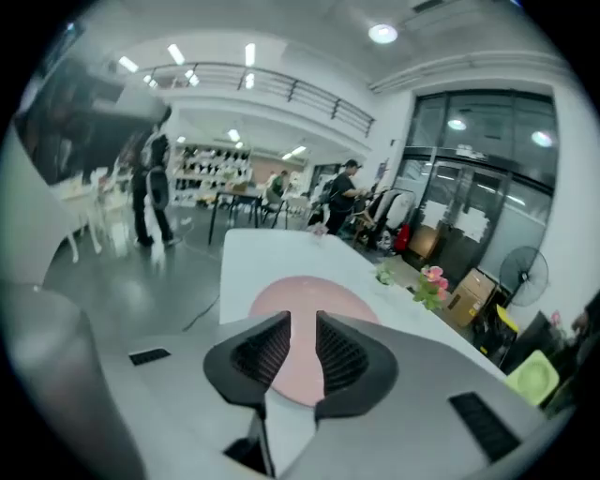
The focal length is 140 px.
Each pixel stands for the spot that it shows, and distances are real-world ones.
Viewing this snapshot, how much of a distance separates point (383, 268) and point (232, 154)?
4.667 metres

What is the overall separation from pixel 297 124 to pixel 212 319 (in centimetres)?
429.6

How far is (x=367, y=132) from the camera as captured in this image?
12.653 ft

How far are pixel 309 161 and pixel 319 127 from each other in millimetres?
3167

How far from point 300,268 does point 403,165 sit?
462.6 cm

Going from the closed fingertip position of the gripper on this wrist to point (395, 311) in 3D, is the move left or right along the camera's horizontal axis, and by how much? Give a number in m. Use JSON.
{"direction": "right", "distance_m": 0.283}

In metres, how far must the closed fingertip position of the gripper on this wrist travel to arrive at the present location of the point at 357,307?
0.274

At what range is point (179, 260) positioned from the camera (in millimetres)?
1398

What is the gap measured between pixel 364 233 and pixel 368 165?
95.30 inches

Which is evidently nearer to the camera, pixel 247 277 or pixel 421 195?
pixel 247 277

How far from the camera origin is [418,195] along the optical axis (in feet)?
9.509

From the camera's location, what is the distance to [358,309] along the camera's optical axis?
0.314 m

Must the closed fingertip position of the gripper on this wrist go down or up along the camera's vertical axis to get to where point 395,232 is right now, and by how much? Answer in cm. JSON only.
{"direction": "up", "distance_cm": 31.7}

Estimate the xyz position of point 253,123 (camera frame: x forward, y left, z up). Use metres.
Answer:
(3.330, 1.470, 3.504)

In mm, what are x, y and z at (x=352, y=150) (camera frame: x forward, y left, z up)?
(3883, -1539, 2893)

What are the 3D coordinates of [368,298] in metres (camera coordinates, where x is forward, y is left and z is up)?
(0.403, -0.201, -0.173)

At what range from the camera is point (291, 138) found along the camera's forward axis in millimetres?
4365

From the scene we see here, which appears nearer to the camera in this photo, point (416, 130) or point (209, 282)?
point (209, 282)

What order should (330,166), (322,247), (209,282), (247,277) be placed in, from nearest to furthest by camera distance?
(247,277) → (322,247) → (209,282) → (330,166)

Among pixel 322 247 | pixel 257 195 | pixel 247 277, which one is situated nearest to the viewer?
pixel 247 277

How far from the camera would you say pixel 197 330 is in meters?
0.794

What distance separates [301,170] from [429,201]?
606.9 centimetres

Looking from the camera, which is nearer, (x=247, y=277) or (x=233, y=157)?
(x=247, y=277)

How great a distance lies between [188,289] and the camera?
109.2 centimetres

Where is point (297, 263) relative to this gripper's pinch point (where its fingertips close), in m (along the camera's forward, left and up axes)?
(0.388, 0.014, -0.021)

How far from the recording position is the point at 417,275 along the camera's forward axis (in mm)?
2654

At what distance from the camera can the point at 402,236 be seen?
9.563ft
